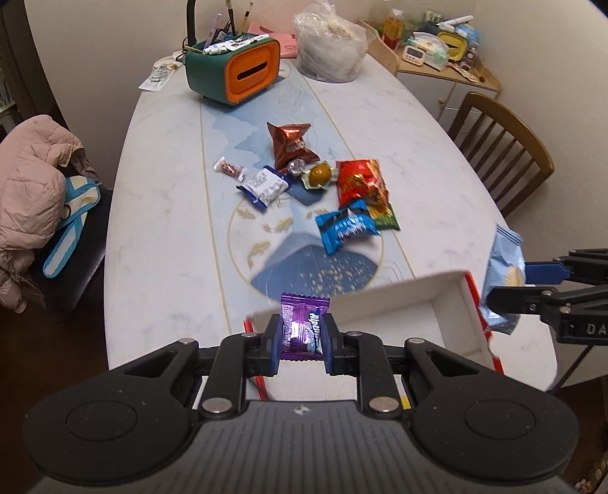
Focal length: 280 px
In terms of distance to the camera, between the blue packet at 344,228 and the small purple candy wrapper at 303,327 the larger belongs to the blue packet.
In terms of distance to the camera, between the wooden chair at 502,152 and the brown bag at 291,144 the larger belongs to the wooden chair.
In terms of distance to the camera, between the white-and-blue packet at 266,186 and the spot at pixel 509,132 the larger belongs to the spot at pixel 509,132.
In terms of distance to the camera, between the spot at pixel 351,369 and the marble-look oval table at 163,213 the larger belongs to the marble-look oval table at 163,213.
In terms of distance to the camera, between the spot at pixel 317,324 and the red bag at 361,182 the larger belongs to the red bag at 361,182.
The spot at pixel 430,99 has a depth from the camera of 90 centimetres.
